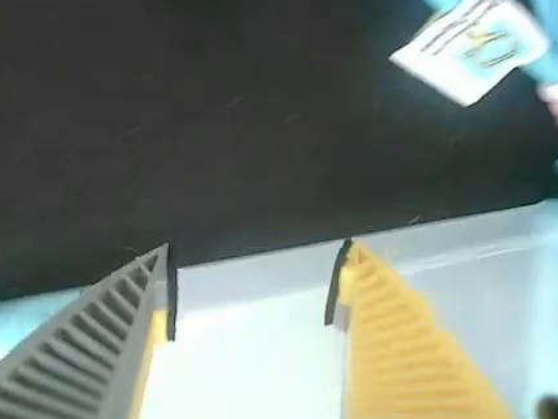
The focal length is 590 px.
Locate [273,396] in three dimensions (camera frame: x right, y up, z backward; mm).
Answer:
(-2, -70, -230)

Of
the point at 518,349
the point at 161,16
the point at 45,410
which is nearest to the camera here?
the point at 45,410

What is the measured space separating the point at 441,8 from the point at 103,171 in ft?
0.361

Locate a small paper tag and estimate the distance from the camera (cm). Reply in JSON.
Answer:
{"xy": [472, 43], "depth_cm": 17.0}

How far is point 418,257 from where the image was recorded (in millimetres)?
198

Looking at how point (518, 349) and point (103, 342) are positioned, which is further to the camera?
point (518, 349)

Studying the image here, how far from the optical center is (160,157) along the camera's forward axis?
183 mm

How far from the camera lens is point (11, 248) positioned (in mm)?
192

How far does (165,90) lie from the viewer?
17.3 centimetres

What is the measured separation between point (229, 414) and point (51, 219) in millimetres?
102

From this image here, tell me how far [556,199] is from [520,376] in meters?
0.072

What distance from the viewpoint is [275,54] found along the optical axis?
171 millimetres

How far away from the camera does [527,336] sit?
9.05 inches

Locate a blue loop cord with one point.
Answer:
(550, 3)

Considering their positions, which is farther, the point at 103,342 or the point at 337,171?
the point at 337,171

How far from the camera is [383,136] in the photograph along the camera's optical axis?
187mm

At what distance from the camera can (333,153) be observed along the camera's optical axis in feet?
0.618

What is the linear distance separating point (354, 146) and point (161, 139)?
0.060m

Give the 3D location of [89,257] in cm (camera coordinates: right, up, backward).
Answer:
(-6.4, -1.6, -19.6)
